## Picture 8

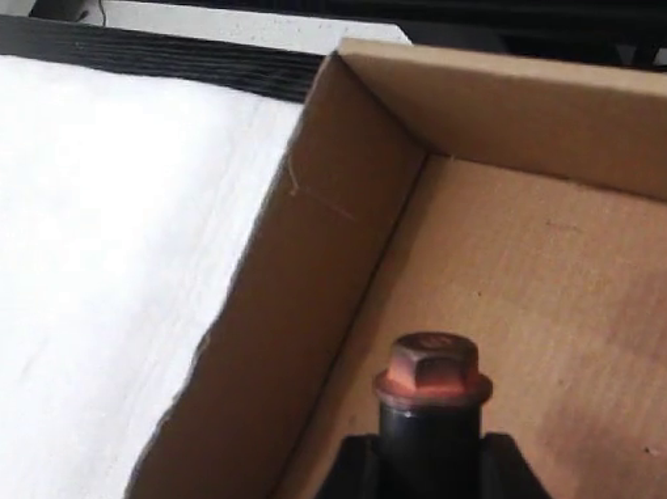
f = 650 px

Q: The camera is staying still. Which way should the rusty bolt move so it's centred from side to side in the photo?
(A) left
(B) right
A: (A) left
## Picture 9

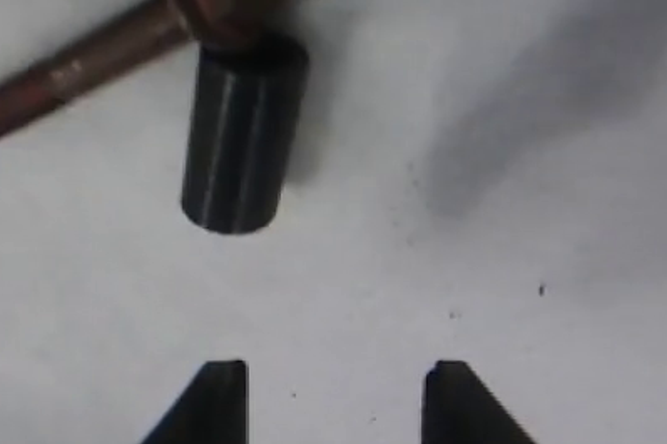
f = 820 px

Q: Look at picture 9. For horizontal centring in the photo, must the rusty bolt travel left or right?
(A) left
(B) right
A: (B) right
